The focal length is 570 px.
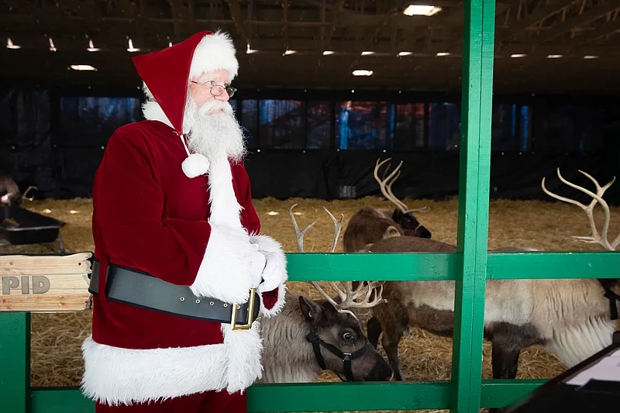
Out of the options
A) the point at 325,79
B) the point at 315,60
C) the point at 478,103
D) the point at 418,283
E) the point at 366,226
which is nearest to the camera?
the point at 478,103

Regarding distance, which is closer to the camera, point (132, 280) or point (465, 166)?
point (132, 280)

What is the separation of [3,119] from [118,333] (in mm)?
12231

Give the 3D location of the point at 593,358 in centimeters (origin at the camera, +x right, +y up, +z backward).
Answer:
(52, -28, -105)

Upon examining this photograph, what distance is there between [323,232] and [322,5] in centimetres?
334

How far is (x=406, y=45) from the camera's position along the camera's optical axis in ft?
25.0

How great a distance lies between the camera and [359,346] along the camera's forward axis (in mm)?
2965

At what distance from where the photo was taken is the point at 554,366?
12.9 ft

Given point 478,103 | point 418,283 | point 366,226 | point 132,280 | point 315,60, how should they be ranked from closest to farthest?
point 132,280 → point 478,103 → point 418,283 → point 366,226 → point 315,60

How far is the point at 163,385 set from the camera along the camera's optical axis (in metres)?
1.62

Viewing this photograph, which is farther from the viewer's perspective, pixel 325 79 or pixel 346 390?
pixel 325 79

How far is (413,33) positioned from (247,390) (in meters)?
5.76

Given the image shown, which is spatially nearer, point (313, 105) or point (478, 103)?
point (478, 103)

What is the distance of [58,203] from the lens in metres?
11.3

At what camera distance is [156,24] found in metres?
6.61

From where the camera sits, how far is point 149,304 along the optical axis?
161 centimetres

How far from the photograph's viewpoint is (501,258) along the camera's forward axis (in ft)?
7.09

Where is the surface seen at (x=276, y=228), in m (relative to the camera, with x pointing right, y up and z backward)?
(-0.49, -0.32, -8.27)

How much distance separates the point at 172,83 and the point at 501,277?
4.54ft

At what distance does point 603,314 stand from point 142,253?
2.94m

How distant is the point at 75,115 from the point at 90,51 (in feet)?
15.0

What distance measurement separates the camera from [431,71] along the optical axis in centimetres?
996

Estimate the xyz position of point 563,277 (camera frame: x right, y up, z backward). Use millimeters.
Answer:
(959, -269, -2170)
